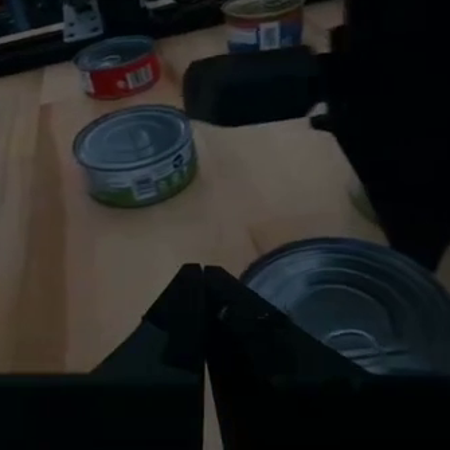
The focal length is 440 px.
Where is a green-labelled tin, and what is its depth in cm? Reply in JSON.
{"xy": [133, 147], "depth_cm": 28.7}
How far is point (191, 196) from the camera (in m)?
0.287
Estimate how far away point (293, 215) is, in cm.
25.7
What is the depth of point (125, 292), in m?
0.233
